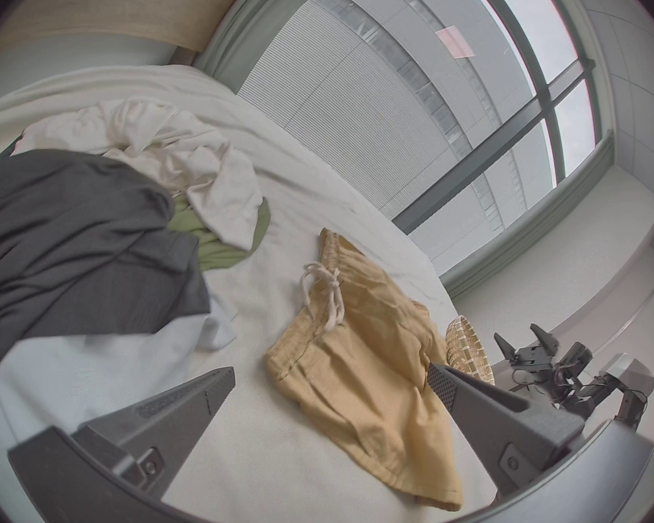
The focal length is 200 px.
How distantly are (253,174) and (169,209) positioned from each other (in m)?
0.17

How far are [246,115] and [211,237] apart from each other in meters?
0.63

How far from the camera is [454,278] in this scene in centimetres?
164.2

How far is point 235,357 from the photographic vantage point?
6.31 inches

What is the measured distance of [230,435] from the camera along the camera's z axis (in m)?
0.11

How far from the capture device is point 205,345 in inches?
5.64

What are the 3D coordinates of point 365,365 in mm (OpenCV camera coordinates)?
(50, 134, 241)

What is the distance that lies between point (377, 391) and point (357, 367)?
0.07 m

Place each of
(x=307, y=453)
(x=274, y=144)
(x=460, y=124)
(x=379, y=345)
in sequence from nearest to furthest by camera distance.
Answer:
1. (x=307, y=453)
2. (x=379, y=345)
3. (x=274, y=144)
4. (x=460, y=124)

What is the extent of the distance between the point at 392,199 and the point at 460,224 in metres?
0.64

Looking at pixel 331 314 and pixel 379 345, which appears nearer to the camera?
pixel 331 314

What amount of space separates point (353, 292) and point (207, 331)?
20.7 centimetres

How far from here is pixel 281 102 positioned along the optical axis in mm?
860

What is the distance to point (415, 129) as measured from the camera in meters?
1.04

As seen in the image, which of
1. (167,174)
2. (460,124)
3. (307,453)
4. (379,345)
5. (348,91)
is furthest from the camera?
(460,124)

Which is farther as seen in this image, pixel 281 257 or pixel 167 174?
pixel 281 257

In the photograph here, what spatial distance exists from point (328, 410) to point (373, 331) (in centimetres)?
14.4

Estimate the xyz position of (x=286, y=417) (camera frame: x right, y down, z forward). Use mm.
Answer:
(-37, 141, 152)

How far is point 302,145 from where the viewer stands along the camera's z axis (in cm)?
84.7

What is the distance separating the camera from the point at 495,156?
1018mm

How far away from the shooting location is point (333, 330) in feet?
0.77

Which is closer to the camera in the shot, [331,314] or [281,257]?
[331,314]

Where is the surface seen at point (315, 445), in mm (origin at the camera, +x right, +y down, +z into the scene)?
(-11, 173, 147)
